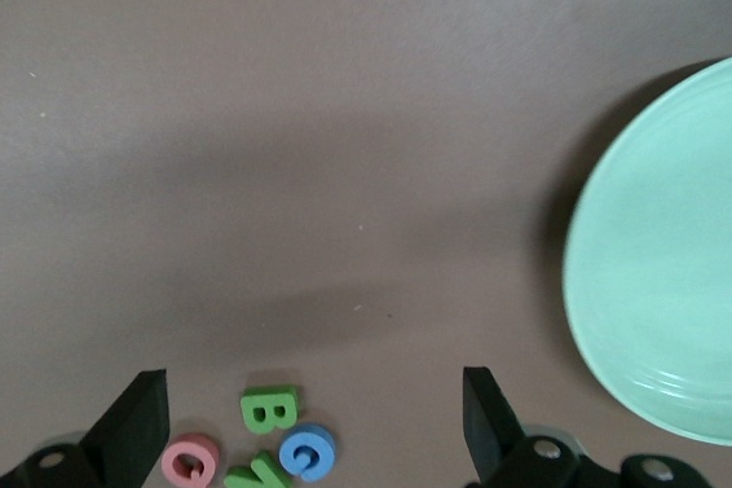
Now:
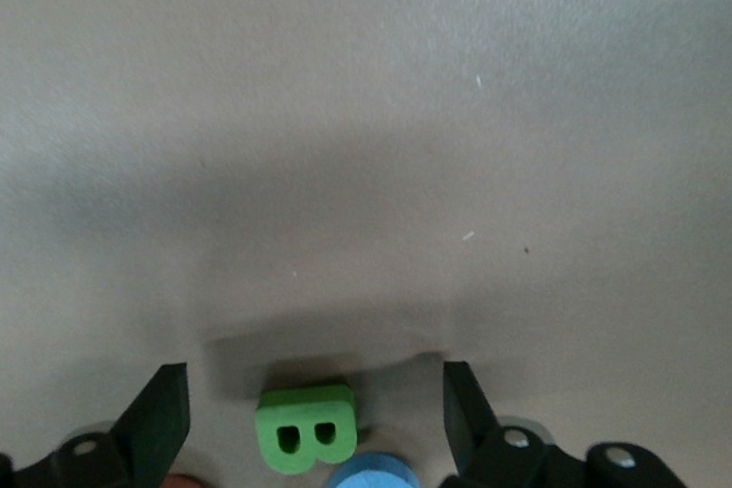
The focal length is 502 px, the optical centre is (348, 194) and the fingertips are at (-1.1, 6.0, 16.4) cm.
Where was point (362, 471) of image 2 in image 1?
[300, 433]
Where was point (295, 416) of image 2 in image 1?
[263, 401]
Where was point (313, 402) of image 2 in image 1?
[273, 394]
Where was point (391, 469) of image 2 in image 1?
[316, 432]
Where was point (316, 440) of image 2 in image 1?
[274, 415]
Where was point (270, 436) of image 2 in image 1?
[249, 412]
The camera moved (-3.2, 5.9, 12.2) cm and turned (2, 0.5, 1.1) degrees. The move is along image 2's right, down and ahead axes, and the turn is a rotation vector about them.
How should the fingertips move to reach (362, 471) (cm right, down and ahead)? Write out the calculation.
Match in image 1: (300, 433)
Lens distortion: small
Without the rotation = (300, 433) rotated by (-2, -0.5, -1.1) degrees = (300, 456)
Parallax in x = 300 - 362 = -62 px
Pixels from centre = 300 - 348 = -48 px
Depth = (focal length · move right - pixels from centre · move ahead) / parallax = (502 · (-3.2) - (-48) · 12.2) / (-62) = (-1606.4 - (-585.6)) / (-62) = -1020.8 / (-62) = 16.5 cm
Right of the camera = (x - centre x) · depth / focal length = (362 - 348) · 16.5 / 502 = 0.5 cm
Down from the camera = (y - centre y) · depth / focal length = (471 - 194) · 16.5 / 502 = 9.1 cm
From the fingertips = (right, down, depth) - fingertips = (0.5, 9.1, 16.5) - (-1.1, 6.0, 16.4) = (1.6, 3.1, 0.1) cm
Between the fingers? no
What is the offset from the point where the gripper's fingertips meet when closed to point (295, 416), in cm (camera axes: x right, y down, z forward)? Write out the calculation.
Match in image 1: (263, 401)
Lens distortion: small
Without the rotation = (263, 401) rotated by (-2, -0.5, -1.1) degrees = (261, 424)
Parallax in x = 261 - 295 = -34 px
Pixels from centre = 261 - 348 = -87 px
Depth = (focal length · move right - pixels from centre · move ahead) / parallax = (502 · (-3.2) - (-87) · 12.2) / (-34) = (-1606.4 - (-1061.4)) / (-34) = -545 / (-34) = 16.0 cm
Right of the camera = (x - centre x) · depth / focal length = (295 - 348) · 16.0 / 502 = -1.7 cm
Down from the camera = (y - centre y) · depth / focal length = (416 - 194) · 16.0 / 502 = 7.1 cm
From the fingertips = (right, down, depth) - fingertips = (-1.7, 7.1, 16.0) - (-1.1, 6.0, 16.4) = (-0.6, 1.1, -0.4) cm
Between the fingers? maybe
